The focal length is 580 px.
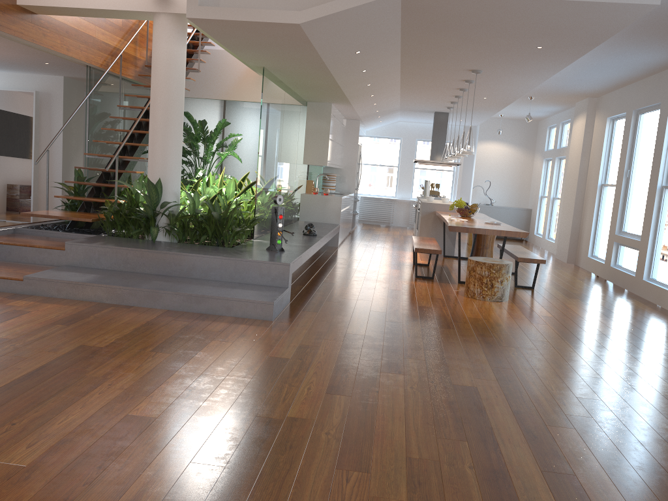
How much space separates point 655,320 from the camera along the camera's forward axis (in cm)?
569

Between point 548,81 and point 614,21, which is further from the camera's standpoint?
point 548,81

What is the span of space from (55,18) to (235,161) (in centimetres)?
411

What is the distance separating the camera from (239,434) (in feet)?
8.48

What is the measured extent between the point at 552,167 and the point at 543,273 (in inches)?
163

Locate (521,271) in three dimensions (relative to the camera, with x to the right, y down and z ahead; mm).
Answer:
(2685, 303, 8281)

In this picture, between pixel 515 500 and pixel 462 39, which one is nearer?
pixel 515 500

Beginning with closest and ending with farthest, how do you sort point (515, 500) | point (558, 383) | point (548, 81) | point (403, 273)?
point (515, 500)
point (558, 383)
point (403, 273)
point (548, 81)

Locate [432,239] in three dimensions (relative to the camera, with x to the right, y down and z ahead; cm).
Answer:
(137, -16, 803)

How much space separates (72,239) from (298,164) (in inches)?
155

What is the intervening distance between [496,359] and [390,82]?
503 centimetres

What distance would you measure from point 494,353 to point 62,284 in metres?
3.43

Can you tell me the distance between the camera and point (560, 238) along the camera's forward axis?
1012cm

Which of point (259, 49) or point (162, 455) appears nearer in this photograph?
point (162, 455)

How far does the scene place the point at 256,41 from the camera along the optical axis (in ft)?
16.6

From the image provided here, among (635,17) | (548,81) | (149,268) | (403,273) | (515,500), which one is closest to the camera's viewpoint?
(515,500)

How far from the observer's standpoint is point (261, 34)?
4.76 meters

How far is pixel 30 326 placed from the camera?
12.8ft

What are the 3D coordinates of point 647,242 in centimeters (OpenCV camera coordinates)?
(376, -10, 694)

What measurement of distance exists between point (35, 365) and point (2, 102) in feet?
24.7

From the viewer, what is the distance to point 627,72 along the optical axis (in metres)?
7.16

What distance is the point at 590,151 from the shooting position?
9.34 meters

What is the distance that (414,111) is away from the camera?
1163 cm
